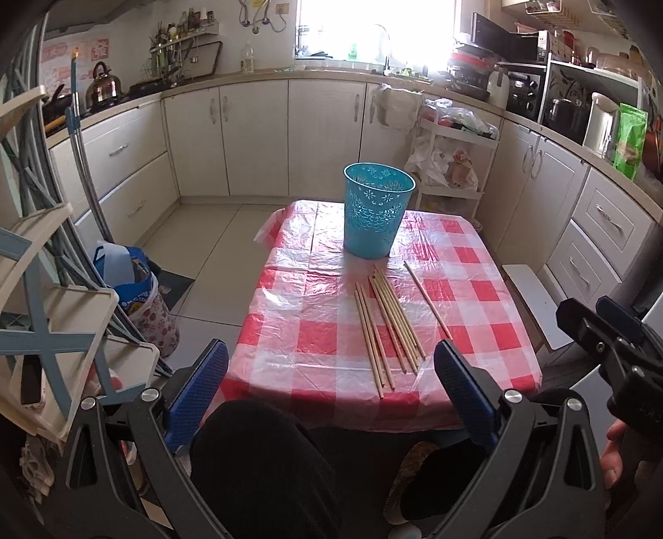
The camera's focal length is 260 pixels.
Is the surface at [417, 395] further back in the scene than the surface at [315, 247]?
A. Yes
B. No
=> B.
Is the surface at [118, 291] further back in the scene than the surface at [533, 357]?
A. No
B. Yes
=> B.
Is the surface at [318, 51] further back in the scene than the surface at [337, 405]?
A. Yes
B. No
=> A.
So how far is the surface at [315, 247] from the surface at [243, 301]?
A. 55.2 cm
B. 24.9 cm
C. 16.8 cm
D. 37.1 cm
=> A.
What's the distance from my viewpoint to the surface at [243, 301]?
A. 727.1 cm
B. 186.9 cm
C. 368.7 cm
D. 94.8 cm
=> D.
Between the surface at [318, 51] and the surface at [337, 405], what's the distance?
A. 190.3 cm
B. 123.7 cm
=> A.
